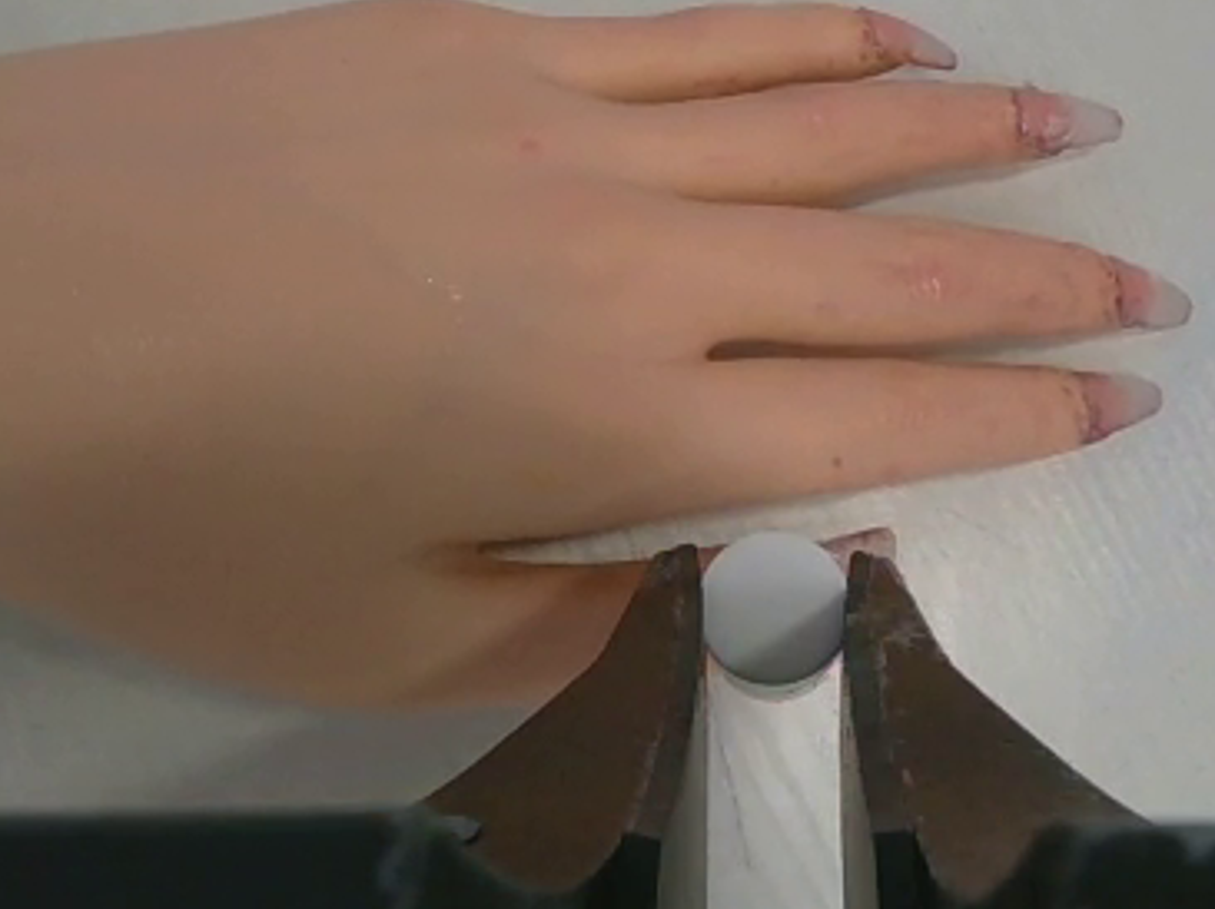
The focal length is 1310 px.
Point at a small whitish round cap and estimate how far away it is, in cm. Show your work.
Location: (771, 588)
Endpoints: (775, 532), (775, 685)
Apparent size = 685 - 532 = 153 px
True size ≈ 1.5 cm
Depth = focal length · true size / apparent size = 1310 · 1.5 / 153 = 12.8 cm
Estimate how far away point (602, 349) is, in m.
0.152
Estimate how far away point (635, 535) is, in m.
0.176
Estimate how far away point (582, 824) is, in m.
0.076
